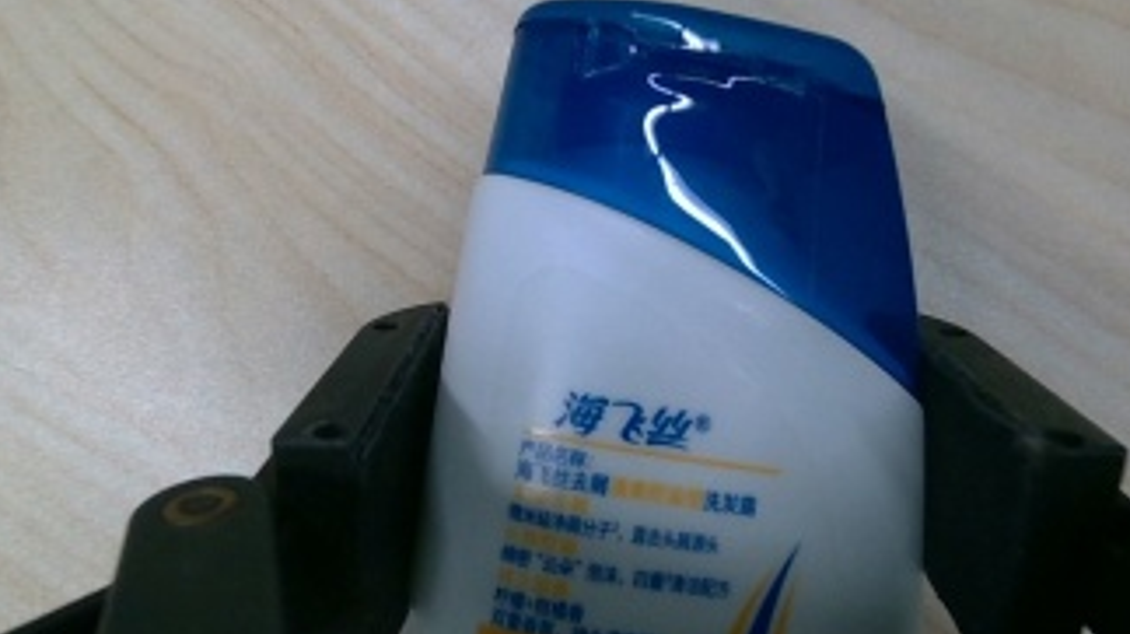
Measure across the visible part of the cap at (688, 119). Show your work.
Physical size ≈ 4.0 cm
Endpoints: (515, 30), (904, 230)
Apparent size = √((904 − 515)² + (230 − 30)²) = 437 px
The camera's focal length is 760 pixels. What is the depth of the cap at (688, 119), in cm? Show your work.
Distance = focal length × physical size / apparent size = 760 × 4.0 / 437 = 7.0 cm
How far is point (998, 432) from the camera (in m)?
0.065
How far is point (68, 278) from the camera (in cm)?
11.0
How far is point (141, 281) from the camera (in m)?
0.110
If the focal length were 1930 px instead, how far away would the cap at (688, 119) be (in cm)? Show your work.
Distance = focal length × physical size / apparent size = 1930 × 4.0 / 437 = 17.7 cm
